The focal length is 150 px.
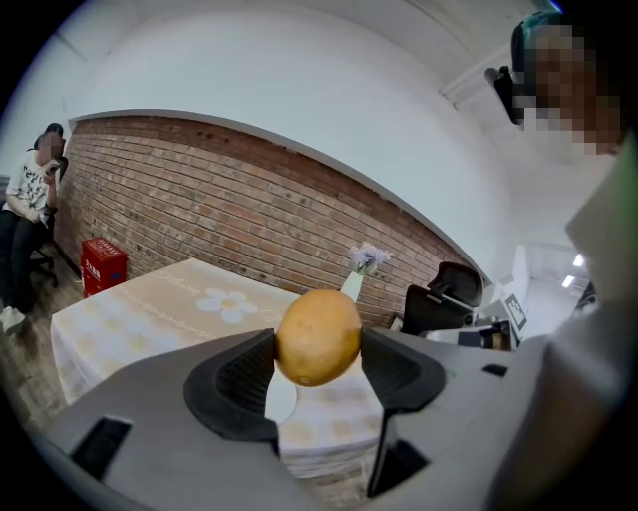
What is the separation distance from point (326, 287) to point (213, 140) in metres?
1.095

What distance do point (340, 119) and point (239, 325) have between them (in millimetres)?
994

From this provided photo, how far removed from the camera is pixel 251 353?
0.063 meters

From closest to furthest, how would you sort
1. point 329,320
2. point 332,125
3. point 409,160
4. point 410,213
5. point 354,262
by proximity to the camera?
point 329,320 < point 354,262 < point 332,125 < point 409,160 < point 410,213

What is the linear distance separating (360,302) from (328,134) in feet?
3.322

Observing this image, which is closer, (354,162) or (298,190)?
(354,162)

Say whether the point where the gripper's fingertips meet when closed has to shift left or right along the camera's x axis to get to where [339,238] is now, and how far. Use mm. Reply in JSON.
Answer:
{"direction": "right", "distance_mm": 110}

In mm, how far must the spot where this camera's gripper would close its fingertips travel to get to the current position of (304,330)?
29

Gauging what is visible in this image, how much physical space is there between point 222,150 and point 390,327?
1.659 meters

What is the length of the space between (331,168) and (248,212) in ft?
1.710

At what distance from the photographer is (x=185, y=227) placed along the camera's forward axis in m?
0.663

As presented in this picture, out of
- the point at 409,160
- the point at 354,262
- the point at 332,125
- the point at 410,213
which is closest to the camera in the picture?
the point at 354,262

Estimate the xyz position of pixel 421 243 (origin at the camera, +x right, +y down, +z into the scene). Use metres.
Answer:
(0.774, -0.098, 1.015)

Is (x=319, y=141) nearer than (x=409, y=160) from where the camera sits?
Yes

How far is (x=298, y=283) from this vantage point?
0.854 meters

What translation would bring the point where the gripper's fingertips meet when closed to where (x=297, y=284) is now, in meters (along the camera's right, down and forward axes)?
(-0.133, 0.115, 0.743)

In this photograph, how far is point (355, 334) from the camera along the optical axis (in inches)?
3.71

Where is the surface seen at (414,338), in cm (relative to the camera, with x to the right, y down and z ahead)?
(4.9, 4.3, 6.4)

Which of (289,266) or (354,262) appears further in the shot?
(289,266)

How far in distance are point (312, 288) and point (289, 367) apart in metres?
0.806

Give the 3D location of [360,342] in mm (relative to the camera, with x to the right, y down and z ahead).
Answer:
(29, 61, 94)

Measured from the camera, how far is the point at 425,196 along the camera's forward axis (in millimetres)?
813

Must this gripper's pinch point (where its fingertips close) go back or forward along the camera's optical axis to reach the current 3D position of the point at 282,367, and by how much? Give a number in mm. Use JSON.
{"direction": "back", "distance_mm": 26}

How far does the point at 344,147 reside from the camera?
659 mm

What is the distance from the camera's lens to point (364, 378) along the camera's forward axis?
307 mm

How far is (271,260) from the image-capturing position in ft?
2.624

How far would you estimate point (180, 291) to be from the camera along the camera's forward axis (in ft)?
1.100
